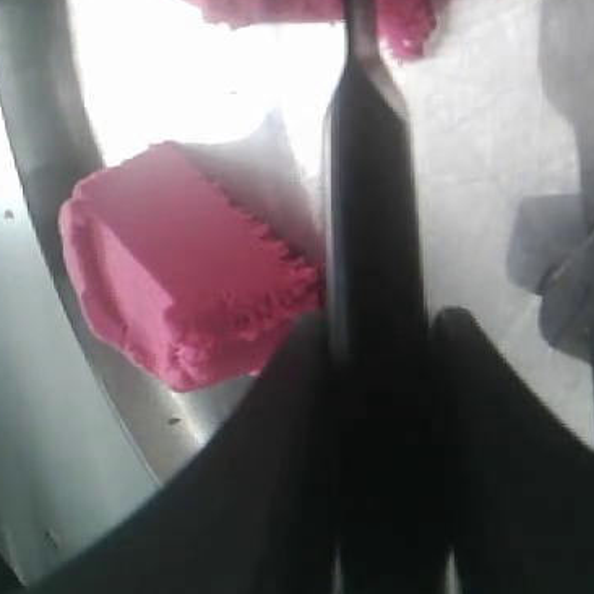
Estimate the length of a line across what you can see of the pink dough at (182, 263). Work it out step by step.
Actual span ≈ 4.5 cm
Edges: (112, 343), (234, 205)
Span in the image = √((234 - 112)² + (343 - 205)²) = 184 px
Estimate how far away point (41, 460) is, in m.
0.395
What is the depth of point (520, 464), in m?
0.077
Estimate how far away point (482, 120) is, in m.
0.128
